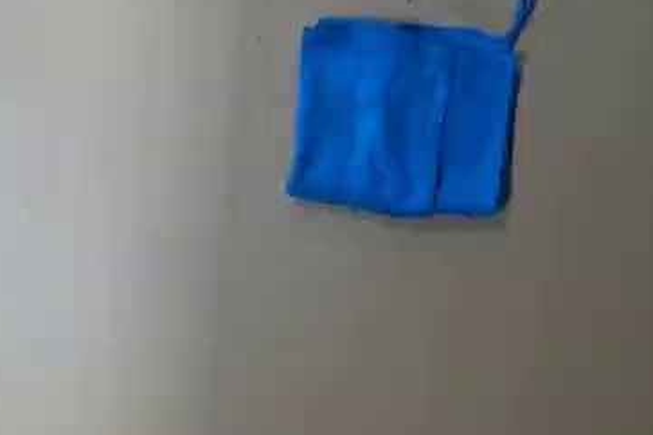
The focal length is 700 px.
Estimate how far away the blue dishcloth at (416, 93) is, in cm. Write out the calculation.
Actual span ≈ 17.3 cm
Opposite edges: (299, 81), (513, 103)
Span in the image = √((513 − 299)² + (103 − 81)²) = 215 px
Distance from the camera = focal length × actual span ÷ span in the image = 700 × 17.3 ÷ 215 = 56.3 cm
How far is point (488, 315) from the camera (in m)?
0.593
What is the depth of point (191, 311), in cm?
59.9
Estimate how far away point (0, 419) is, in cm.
61.9
